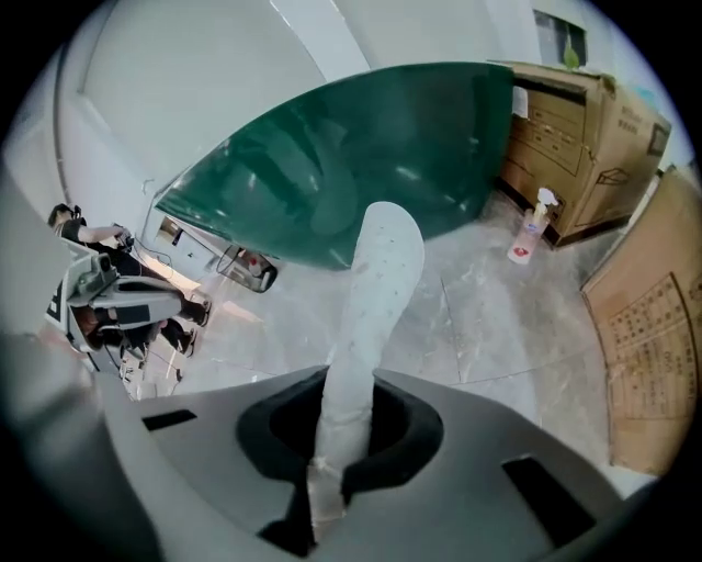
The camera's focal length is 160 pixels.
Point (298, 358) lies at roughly 56.4 centimetres from the camera.
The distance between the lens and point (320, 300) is 66.4 centimetres.
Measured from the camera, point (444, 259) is 48.4 centimetres away.
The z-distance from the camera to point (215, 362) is 78.3 centimetres.
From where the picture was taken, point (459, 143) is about 34.1 centimetres away.
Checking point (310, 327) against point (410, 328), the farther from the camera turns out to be point (310, 327).
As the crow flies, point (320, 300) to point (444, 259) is 48.0 centimetres.
